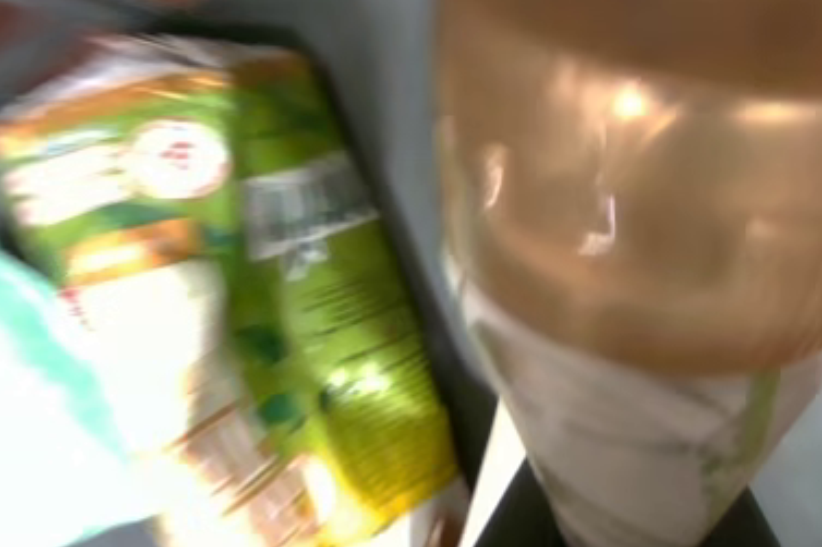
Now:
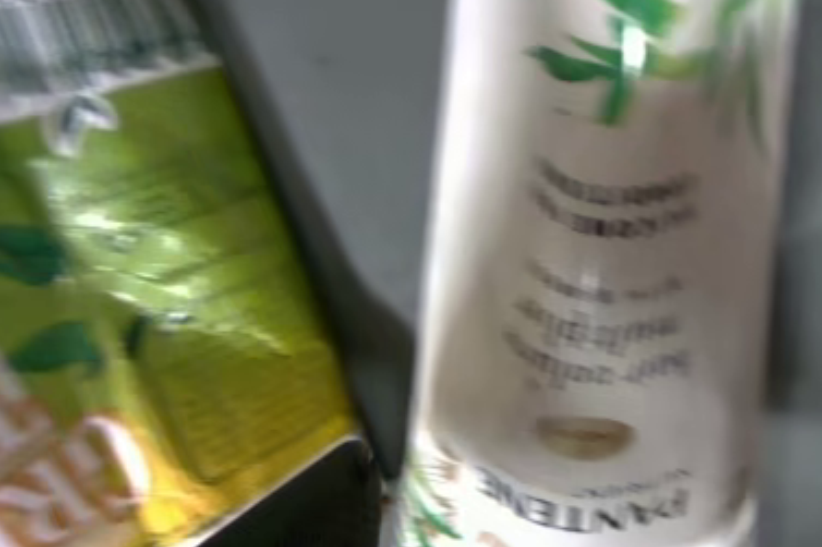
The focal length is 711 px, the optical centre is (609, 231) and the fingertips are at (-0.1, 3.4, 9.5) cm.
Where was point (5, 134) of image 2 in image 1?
[262, 267]
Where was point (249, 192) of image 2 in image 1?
[399, 302]
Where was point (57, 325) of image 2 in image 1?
[280, 394]
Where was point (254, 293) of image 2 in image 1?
[399, 371]
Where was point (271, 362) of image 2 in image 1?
[410, 421]
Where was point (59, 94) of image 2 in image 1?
[295, 240]
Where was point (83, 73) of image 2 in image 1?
[309, 226]
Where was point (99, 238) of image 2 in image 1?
[309, 333]
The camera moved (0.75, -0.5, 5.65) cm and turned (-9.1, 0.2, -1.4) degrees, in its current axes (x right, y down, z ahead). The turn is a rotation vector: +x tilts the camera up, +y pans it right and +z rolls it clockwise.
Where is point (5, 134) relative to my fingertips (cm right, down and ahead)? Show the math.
Same point in image 1: (262, 267)
Lens distortion: small
Without the rotation = (262, 267) rotated by (9.1, -0.2, 1.4) degrees = (258, 145)
Parallax in x = 258 - 5 = 253 px
Pixels from centre = 258 - 609 = -351 px
Depth = (focal length * move right - pixels from centre * move ahead) / parallax = (711 * 0.75 - (-351) * 5.65) / 253 = (533.25 - (-1983.15)) / 253 = 2516.4 / 253 = 9.9 cm
Right of the camera = (x - centre x) * depth / focal length = (5 - 609) * 9.9 / 711 = -8.4 cm
Down from the camera = (y - centre y) * depth / focal length = (134 - 231) * 9.9 / 711 = -1.4 cm
From the fingertips = (right, down, depth) - fingertips = (-8.4, -1.4, 9.9) - (-0.1, 3.4, 9.5) = (-8.3, -4.8, 0.4) cm
Is that point where the fingertips would close? no
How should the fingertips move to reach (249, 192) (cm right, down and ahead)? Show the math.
Same point in image 1: (399, 302)
Lens distortion: small
Without the rotation = (399, 302) rotated by (9.1, -0.2, 1.4) degrees = (397, 184)
Parallax in x = 397 - 249 = 148 px
Pixels from centre = 397 - 609 = -212 px
Depth = (focal length * move right - pixels from centre * move ahead) / parallax = (711 * 0.75 - (-212) * 5.65) / 148 = (533.25 - (-1197.8)) / 148 = 1731.05 / 148 = 11.7 cm
Right of the camera = (x - centre x) * depth / focal length = (249 - 609) * 11.7 / 711 = -5.9 cm
Down from the camera = (y - centre y) * depth / focal length = (192 - 231) * 11.7 / 711 = -0.6 cm
From the fingertips = (right, down, depth) - fingertips = (-5.9, -0.6, 11.7) - (-0.1, 3.4, 9.5) = (-5.8, -4.0, 2.2) cm
Is that point where the fingertips would close? no
